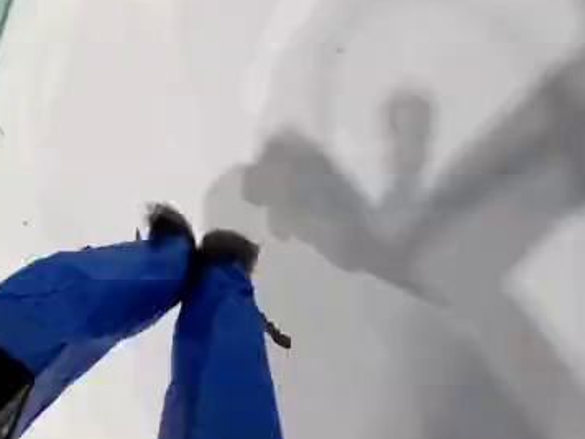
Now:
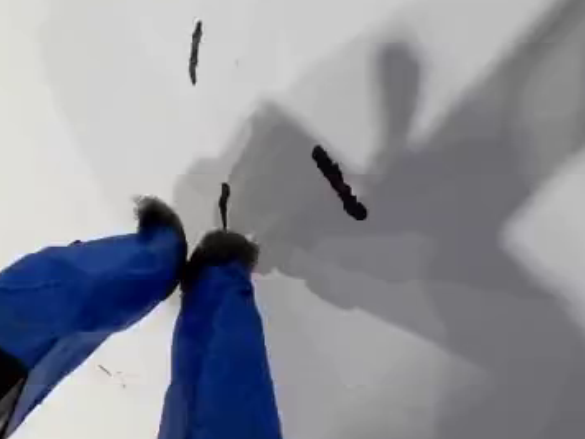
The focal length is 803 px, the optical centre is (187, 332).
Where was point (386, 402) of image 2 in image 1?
out of view
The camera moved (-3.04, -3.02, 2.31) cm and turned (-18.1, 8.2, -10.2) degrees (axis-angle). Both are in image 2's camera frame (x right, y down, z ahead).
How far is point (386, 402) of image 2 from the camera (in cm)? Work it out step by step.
Match in image 1: out of view, so can't triangulate
Depth ≈ 16.2 cm
